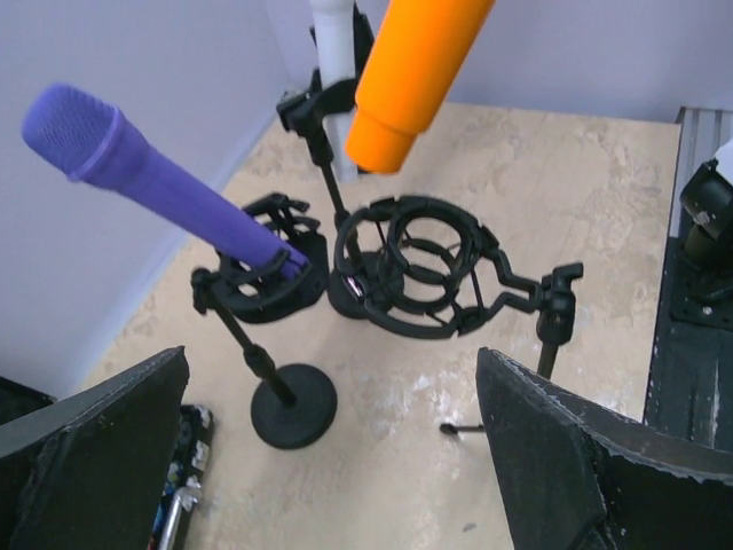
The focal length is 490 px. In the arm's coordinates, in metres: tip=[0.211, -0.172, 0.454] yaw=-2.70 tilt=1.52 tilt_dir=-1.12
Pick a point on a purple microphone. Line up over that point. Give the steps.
Purple microphone: at (80, 134)
Where the gripper would land: below the picture
Offset right in the picture ≈ -0.138 m
Offset up in the picture ≈ 0.147 m
Picture right, in the arm's axes = (cos(yaw), sin(yaw)) = (cos(-2.70), sin(-2.70)) = (-0.904, -0.427)
Picture up, in the arm's axes = (-sin(yaw), cos(yaw)) = (0.427, -0.904)
Move = offset right × picture right + offset up × picture up = -0.138 × (-0.904, -0.427) + 0.147 × (0.427, -0.904) = (0.188, -0.074) m
Target = tip + move = (0.211, -0.172) + (0.188, -0.074) = (0.399, -0.246) m
Length of the move = √(0.188² + (-0.074)²) = 0.202 m
Lined up already (within 0.02 m)? 0.202 ≥ 0.02, so no
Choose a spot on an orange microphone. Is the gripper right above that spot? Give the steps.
Orange microphone: at (432, 28)
Where the gripper would land: below the picture
Offset right in the picture ≈ 0.045 m
Offset up in the picture ≈ 0.087 m
Picture right, in the arm's axes = (cos(yaw), sin(yaw)) = (cos(-2.70), sin(-2.70)) = (-0.904, -0.427)
Picture up, in the arm's axes = (-sin(yaw), cos(yaw)) = (0.427, -0.904)
Move = offset right × picture right + offset up × picture up = 0.045 × (-0.904, -0.427) + 0.087 × (0.427, -0.904) = (-0.004, -0.098) m
Target = tip + move = (0.211, -0.172) + (-0.004, -0.098) = (0.207, -0.270) m
Length of the move = √((-0.004)² + (-0.098)²) = 0.098 m
Lined up (within 0.02 m)? 0.098 ≥ 0.02, so no
